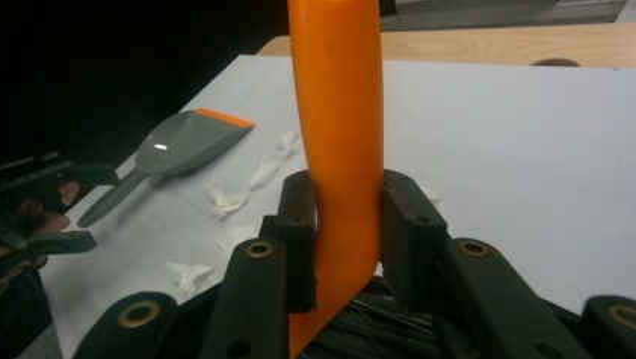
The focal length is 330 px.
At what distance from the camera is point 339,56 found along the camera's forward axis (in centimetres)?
8.3

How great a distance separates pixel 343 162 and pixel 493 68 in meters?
0.32

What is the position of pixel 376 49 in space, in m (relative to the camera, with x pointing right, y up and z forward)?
(0.016, 0.035, 0.087)

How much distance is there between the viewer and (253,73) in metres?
0.59

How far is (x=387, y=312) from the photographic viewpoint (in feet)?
0.75

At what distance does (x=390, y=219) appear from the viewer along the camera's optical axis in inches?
3.45

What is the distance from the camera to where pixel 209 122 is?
53.1 centimetres

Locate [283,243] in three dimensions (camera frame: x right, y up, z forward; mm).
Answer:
(-8, -14, 73)

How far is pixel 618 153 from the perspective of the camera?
0.23 meters

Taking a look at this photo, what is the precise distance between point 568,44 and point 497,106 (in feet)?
0.41

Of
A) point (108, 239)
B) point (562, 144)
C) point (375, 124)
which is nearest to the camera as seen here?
point (375, 124)

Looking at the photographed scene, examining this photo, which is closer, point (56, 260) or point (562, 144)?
point (562, 144)

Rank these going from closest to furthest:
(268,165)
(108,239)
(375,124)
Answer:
(375,124) → (268,165) → (108,239)

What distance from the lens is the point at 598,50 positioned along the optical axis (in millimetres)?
320

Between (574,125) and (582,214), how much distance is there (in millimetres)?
84

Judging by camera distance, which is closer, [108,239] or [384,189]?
[384,189]

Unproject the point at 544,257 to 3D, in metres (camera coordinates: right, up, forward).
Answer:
(0.146, -0.050, 0.211)

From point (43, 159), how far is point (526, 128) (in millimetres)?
472

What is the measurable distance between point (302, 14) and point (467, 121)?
10.63 inches

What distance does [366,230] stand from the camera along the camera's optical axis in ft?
0.31

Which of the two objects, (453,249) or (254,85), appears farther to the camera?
(254,85)

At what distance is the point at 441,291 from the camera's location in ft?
0.24

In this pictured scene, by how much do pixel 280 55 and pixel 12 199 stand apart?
1.601ft
